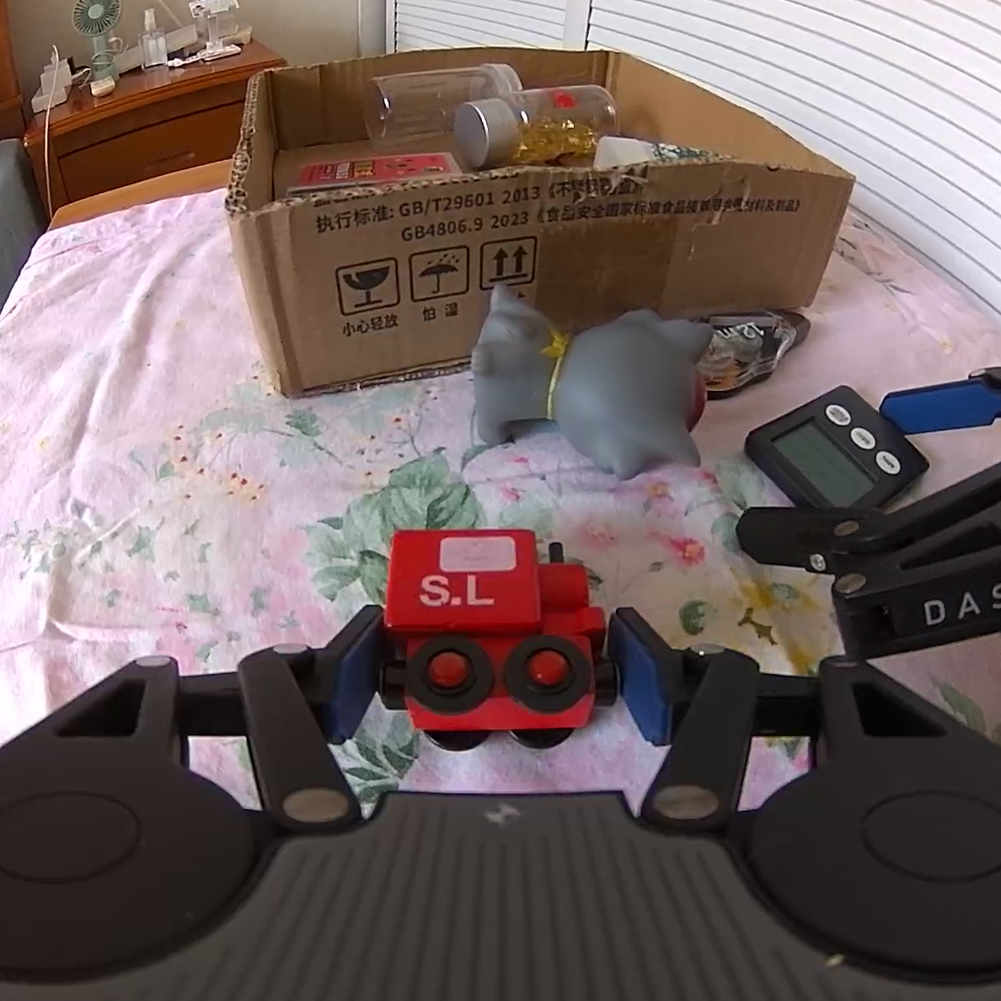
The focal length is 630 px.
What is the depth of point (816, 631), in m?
0.167
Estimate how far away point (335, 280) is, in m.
0.187
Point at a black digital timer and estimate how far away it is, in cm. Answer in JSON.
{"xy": [833, 455], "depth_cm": 20.5}
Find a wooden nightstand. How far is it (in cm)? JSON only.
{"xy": [163, 120], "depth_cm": 81.5}
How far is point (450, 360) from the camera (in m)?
0.228
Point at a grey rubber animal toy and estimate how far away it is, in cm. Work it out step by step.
Position in the image: (623, 390)
Edge pixels: (471, 367), (703, 406)
Size in the image = √((703 − 471)² + (406 − 367)²) = 235 px
True size ≈ 7.3 cm
Depth = focal length × true size / size in the image = 630 × 7.3 / 235 = 19.6 cm
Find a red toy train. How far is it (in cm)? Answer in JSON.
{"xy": [496, 637], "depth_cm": 13.2}
